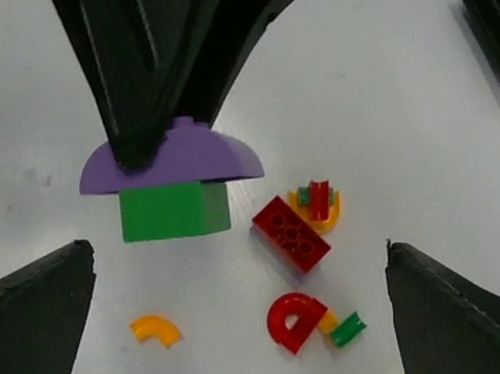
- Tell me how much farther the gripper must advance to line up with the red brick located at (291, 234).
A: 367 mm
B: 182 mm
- B: 182 mm
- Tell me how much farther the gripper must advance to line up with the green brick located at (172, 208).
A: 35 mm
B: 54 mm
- A: 35 mm
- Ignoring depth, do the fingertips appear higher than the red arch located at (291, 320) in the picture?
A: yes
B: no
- A: yes
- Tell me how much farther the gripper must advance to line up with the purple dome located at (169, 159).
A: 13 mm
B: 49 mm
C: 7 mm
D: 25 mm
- B: 49 mm
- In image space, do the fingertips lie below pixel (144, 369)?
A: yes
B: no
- B: no
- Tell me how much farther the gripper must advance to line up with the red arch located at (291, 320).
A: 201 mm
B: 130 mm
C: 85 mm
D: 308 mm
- B: 130 mm
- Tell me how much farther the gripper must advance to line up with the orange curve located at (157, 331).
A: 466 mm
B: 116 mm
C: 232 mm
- B: 116 mm
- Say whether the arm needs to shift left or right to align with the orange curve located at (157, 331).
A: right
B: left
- B: left
